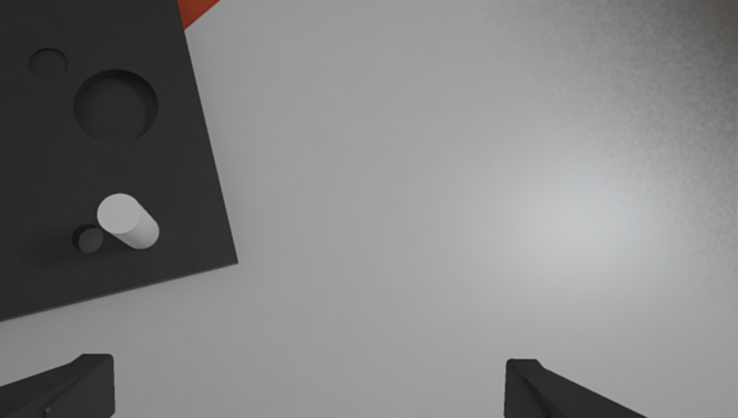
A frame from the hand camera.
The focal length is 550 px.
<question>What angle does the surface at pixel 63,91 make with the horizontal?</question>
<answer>Approx. 0°.</answer>
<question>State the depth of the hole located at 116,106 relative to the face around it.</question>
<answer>Approx. 1.2cm.</answer>
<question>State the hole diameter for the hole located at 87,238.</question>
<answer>Approx. 1.8cm.</answer>
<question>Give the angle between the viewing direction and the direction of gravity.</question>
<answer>Approx. 17°.</answer>
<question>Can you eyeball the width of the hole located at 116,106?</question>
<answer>Approx. 5.1cm.</answer>
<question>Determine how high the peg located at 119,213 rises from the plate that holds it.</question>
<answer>Approx. 5.9cm.</answer>
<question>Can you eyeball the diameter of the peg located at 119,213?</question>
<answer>Approx. 2.1cm.</answer>
